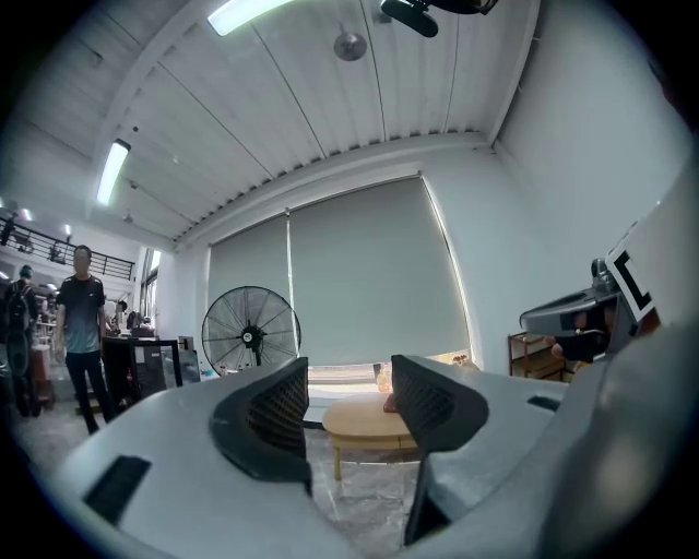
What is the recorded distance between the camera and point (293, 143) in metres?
1.451

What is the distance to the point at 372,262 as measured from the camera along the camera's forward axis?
165.8 centimetres

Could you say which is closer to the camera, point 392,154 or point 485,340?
point 485,340

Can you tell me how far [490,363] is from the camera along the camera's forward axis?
1.033 meters

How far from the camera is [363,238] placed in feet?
5.696

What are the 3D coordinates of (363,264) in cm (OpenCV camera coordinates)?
(12.9, -11.7, 167.9)

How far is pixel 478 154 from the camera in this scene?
1383 mm

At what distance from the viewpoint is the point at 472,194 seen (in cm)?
133.5

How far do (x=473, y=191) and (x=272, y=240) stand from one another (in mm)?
2436

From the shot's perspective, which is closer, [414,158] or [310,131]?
[310,131]

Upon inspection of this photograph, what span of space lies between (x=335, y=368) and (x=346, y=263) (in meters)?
1.144

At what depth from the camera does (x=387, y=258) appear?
1.632 metres

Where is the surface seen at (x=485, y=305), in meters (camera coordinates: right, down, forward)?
(1.129, 0.244, 1.143)

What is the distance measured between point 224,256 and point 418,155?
311.8 cm

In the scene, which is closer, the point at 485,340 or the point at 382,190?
the point at 485,340

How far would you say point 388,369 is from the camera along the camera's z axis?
4.470 ft

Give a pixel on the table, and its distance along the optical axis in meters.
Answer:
(366, 420), 0.834 meters

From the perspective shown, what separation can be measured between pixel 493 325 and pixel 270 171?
9.443 feet
